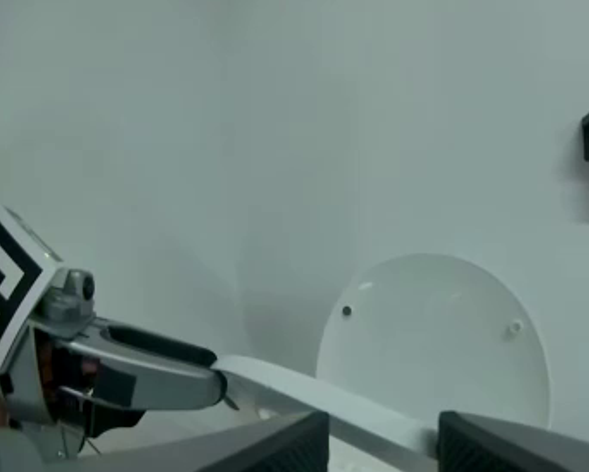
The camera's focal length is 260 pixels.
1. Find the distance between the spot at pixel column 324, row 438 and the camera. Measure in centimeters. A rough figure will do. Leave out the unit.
9
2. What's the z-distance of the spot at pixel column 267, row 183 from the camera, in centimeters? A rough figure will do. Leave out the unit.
82
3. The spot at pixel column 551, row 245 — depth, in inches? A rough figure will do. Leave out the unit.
15
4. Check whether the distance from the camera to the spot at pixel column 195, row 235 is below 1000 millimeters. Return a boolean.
true
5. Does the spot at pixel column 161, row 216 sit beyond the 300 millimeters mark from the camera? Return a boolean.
true
